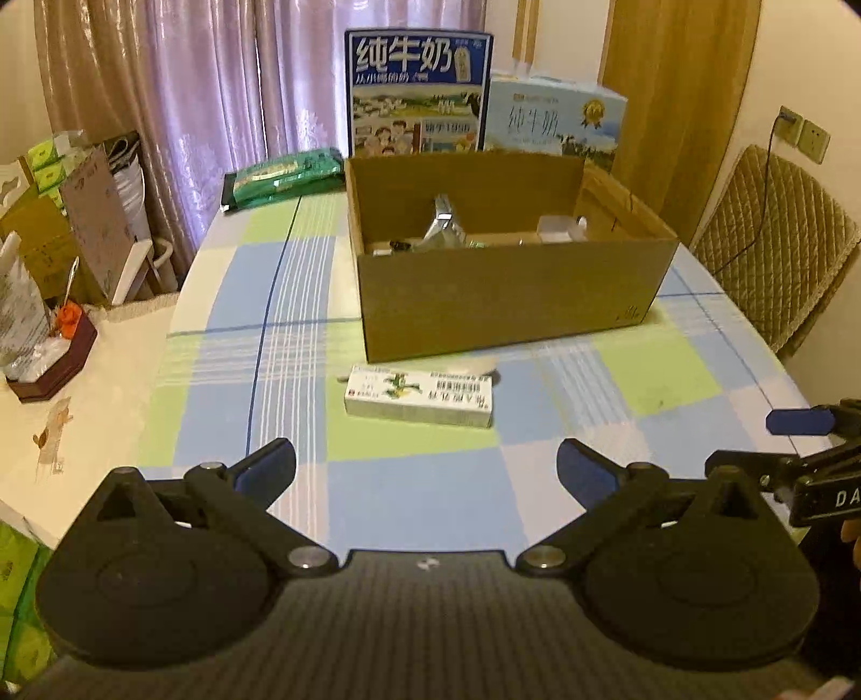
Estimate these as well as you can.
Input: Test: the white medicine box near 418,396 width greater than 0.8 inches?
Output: Yes.
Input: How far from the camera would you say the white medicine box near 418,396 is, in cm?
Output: About 33.7 centimeters.
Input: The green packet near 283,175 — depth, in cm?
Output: About 58.5 centimeters.
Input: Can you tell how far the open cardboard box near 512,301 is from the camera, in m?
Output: About 0.368 meters.
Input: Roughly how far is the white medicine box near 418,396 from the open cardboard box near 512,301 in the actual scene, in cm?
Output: About 12.4 centimeters.
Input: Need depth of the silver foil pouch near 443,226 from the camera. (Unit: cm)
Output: About 41.7 centimeters.
